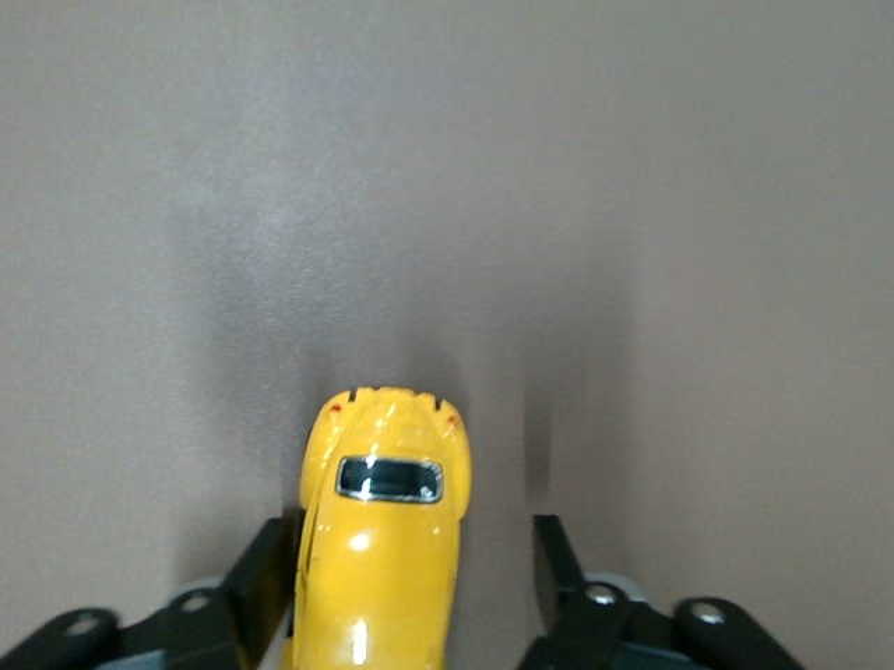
Input: my fingertips and the yellow beetle car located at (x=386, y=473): how far apart?
Output: about 4.8 centimeters
